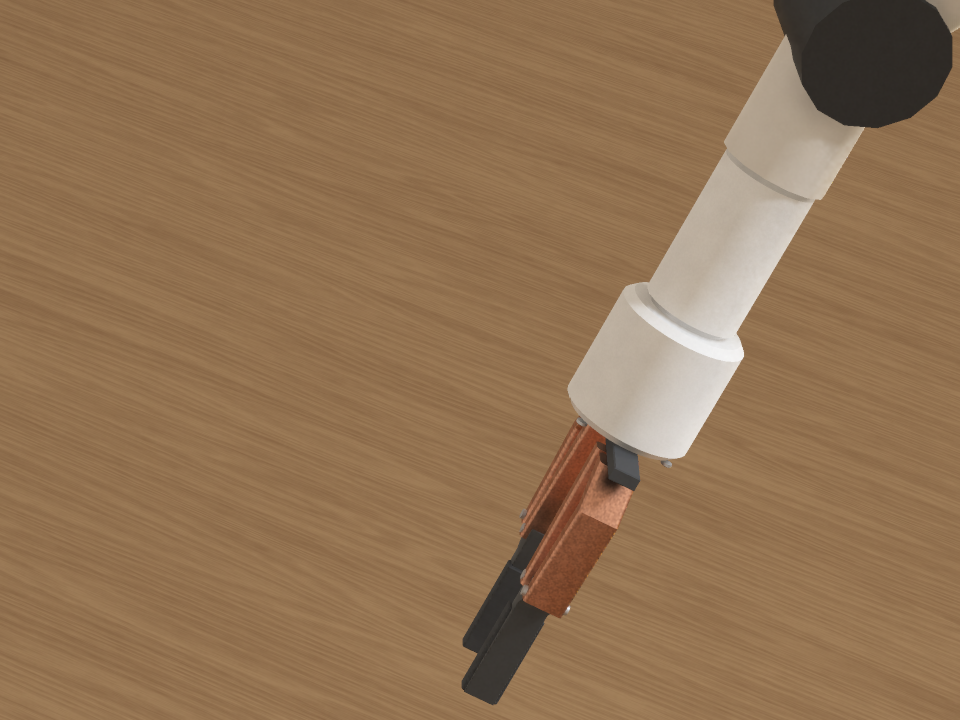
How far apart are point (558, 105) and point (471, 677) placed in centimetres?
311.0

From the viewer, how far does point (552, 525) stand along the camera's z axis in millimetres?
1329

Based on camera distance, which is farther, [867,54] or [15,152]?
[15,152]

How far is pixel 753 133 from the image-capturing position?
1.275 m

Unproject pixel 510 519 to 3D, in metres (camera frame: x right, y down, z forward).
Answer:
(0.034, 0.180, 3.604)

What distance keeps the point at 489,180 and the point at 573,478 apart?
9.436 ft

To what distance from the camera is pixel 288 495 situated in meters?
3.584

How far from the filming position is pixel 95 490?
11.623 ft

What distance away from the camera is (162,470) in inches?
141.37

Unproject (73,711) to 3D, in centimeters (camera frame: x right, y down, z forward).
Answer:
(-41.2, 35.6, 323.0)

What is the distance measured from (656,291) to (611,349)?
3.0 cm

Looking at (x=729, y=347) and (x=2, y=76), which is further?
(x=2, y=76)

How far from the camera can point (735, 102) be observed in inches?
177.26

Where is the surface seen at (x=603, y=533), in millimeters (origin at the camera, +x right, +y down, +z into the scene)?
(51, 71, 1304)

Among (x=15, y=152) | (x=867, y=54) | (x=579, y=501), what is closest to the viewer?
(x=867, y=54)

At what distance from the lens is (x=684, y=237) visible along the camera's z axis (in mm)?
1299

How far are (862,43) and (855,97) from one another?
2.4cm

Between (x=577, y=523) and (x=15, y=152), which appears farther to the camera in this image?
(x=15, y=152)

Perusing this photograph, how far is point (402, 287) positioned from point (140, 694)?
0.871 m

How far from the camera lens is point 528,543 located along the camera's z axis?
1378mm

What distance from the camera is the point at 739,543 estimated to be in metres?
3.627

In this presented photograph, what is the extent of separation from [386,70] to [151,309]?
0.725 metres

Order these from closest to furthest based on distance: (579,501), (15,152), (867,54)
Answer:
(867,54) < (579,501) < (15,152)
